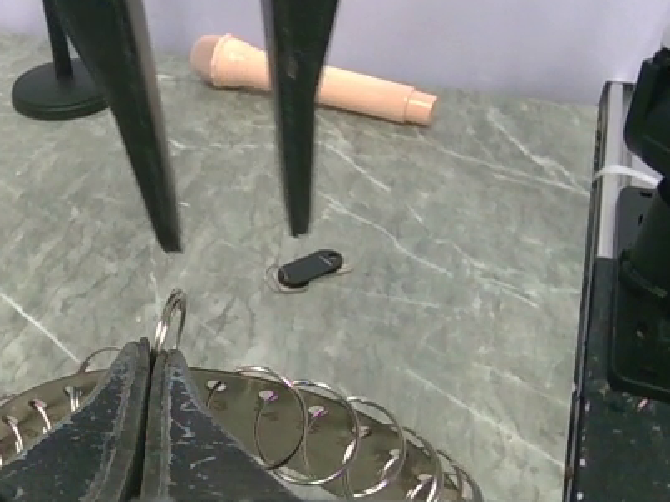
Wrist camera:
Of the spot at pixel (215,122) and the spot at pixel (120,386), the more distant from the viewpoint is the spot at pixel (215,122).
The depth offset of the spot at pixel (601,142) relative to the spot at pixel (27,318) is 21.9cm.
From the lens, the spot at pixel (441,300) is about 47.4cm away.
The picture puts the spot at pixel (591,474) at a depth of 37.7cm.
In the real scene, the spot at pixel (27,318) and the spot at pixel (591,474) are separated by 33.1cm, point to point.
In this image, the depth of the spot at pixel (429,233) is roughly 52.9cm.
